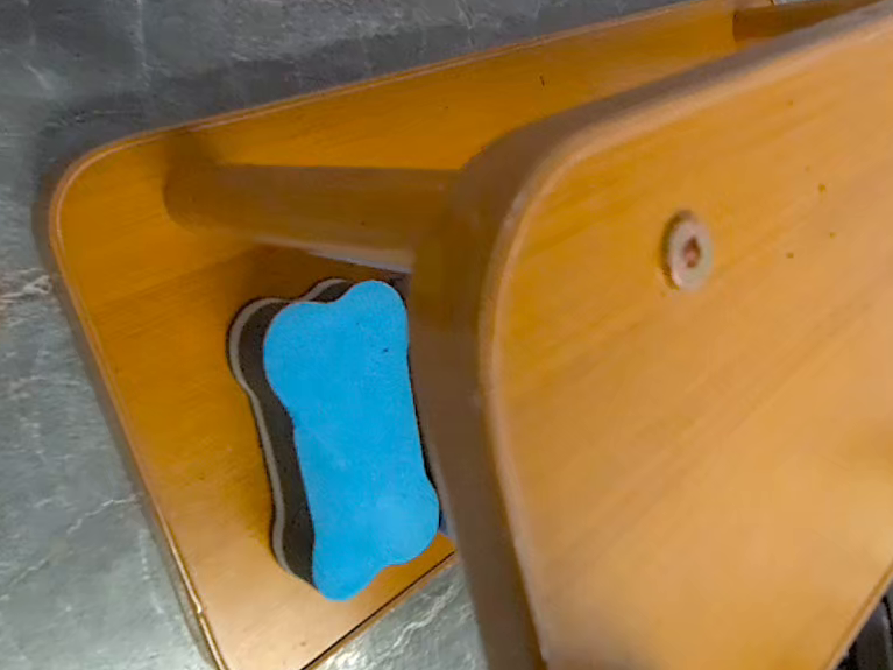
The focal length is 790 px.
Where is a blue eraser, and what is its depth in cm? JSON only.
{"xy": [321, 353], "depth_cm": 17.8}
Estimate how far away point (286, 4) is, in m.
0.196
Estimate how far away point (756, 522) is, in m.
0.109
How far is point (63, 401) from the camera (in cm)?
17.1
